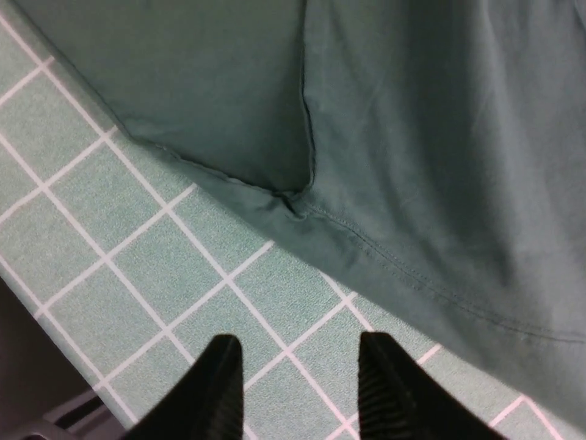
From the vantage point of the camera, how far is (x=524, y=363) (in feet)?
0.917

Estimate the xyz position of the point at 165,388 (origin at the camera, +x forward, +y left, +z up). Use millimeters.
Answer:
(275, 64, -84)

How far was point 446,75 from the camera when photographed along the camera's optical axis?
0.283 m

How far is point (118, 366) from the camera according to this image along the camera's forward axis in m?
0.274

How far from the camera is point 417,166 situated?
280 millimetres

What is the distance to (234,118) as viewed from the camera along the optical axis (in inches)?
11.06

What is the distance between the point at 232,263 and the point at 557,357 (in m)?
0.169

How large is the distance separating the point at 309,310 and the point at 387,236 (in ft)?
0.179

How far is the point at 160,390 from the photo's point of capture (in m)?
0.275

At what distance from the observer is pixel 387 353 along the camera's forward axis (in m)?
0.103

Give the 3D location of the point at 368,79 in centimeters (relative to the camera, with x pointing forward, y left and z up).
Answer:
(28.4, -3.9, 7.1)

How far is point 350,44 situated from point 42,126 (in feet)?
0.526

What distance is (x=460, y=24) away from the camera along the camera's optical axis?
28.7 cm

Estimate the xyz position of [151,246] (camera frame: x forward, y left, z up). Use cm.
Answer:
(27.7, 7.1, -1.3)

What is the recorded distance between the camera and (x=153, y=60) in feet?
0.919

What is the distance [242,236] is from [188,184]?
1.48 inches

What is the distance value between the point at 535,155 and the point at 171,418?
0.259 meters

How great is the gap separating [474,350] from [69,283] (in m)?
0.206
